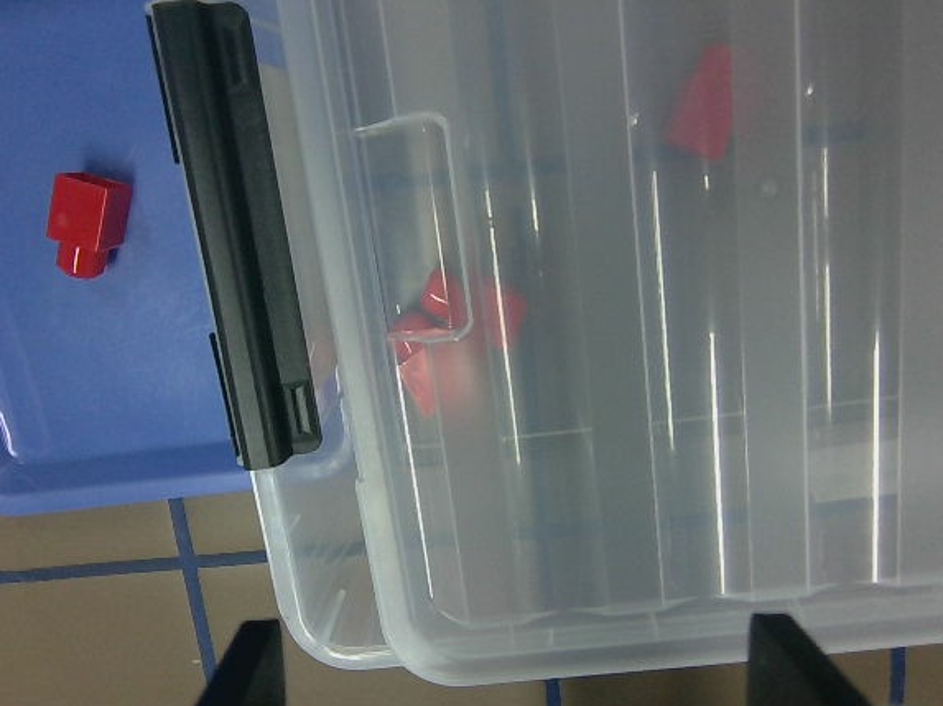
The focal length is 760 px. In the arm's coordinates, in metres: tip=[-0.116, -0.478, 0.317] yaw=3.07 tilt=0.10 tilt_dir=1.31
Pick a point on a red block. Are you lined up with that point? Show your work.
Red block: at (91, 206)
Going straight down, the gripper lands at: (484, 344)
Gap right in the image ≈ -0.217 m
Gap up in the image ≈ 0.088 m
Image right, in the arm's axes = (cos(yaw), sin(yaw)) = (cos(3.07), sin(3.07)) = (-0.997, 0.072)
Image up, in the arm's axes = (-sin(yaw), cos(yaw)) = (-0.072, -0.997)
Move = gap right · image right + gap up · image up = -0.217 · (-0.997, 0.072) + 0.088 · (-0.072, -0.997) = (0.210, -0.103) m
Target = tip + move = (-0.116, -0.478) + (0.210, -0.103) = (0.094, -0.581) m
Length of the move = √(0.210² + (-0.103)²) = 0.234 m
Lined up (within 0.02 m)? 0.234 ≥ 0.02, so no
